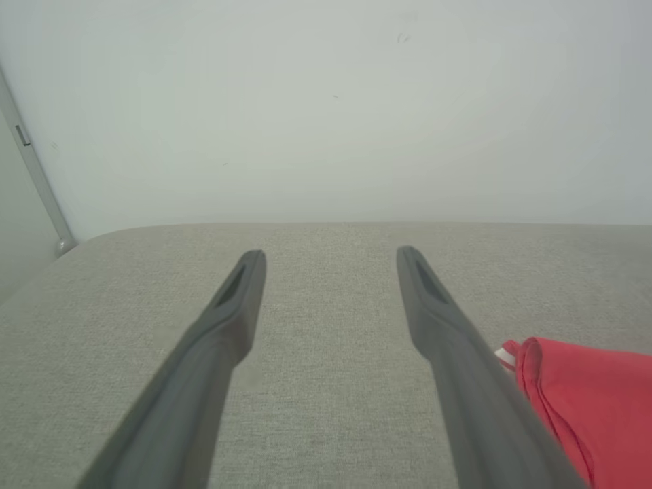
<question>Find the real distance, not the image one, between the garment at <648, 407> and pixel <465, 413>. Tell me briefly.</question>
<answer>Around 25.3 centimetres, point to point.</answer>
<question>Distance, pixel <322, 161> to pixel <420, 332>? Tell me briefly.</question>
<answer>Somewhere around 56.8 centimetres.</answer>
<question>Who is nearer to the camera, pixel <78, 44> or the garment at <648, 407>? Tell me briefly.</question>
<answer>Closer: the garment at <648, 407></answer>
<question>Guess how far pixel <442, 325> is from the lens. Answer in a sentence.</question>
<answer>The depth is 7.3 centimetres.</answer>
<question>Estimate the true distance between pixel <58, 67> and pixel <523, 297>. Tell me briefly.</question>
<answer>Roughly 76.7 centimetres in a straight line.</answer>
